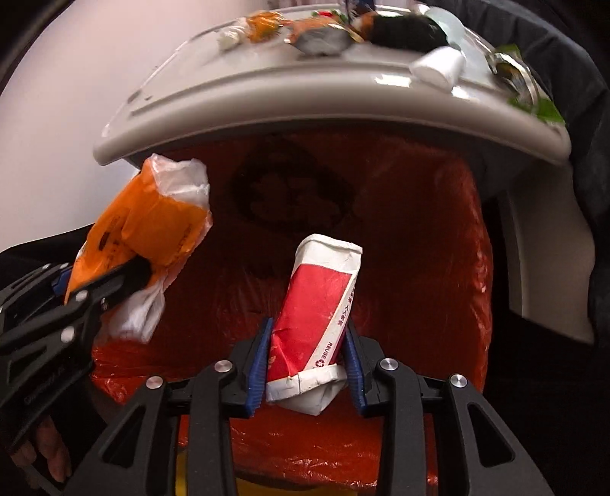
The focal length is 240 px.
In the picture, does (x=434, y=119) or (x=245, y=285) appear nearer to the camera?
(x=434, y=119)

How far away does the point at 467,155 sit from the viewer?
0.185m

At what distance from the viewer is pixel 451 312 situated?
15.9cm

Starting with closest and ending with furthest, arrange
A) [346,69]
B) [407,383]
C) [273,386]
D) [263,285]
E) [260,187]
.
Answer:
1. [407,383]
2. [273,386]
3. [346,69]
4. [260,187]
5. [263,285]

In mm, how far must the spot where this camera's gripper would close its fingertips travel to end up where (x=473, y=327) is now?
116

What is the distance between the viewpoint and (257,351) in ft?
0.288

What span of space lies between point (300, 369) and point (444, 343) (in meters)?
0.137

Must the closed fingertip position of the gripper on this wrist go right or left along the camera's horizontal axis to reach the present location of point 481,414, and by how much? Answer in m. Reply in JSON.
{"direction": "right", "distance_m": 0.055}

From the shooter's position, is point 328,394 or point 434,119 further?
point 434,119

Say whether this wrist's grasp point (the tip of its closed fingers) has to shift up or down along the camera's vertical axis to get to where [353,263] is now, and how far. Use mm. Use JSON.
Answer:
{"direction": "up", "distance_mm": 37}

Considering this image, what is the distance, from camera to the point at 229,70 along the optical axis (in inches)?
6.91

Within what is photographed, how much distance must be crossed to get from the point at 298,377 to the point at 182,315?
30.1 centimetres

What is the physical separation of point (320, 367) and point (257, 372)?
0.027 m

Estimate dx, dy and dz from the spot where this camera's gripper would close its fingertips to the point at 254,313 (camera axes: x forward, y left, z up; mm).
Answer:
(284, 96, -53)

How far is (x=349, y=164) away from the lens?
0.202 metres

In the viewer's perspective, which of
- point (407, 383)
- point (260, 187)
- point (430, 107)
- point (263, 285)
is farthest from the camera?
point (263, 285)

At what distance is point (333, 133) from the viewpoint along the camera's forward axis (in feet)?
0.579

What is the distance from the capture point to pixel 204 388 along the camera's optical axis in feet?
0.206

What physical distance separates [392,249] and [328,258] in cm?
18.5

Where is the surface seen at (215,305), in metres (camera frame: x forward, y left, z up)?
(0.411, 0.172, -0.076)

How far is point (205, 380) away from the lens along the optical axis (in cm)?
6.7

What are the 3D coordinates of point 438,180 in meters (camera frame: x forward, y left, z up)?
(0.180, -0.119, 0.076)

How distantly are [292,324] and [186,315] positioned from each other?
0.977ft

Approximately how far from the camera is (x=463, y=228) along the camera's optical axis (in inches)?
6.07

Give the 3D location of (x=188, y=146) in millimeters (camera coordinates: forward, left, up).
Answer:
(203, 126, 125)

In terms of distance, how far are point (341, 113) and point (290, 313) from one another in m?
0.145
